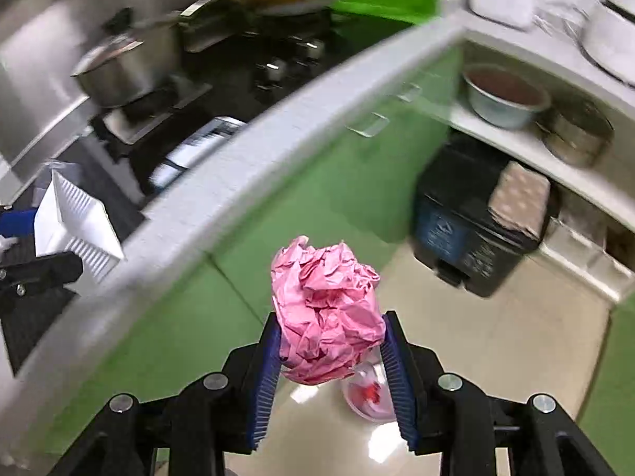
What does the pink paper measure across?
Around 3.7 centimetres.
When you look at this photo, can you tell me which of the two, the pink paper or the steel pot at 139,56, is positioned farther away from the camera that took it?
The steel pot.
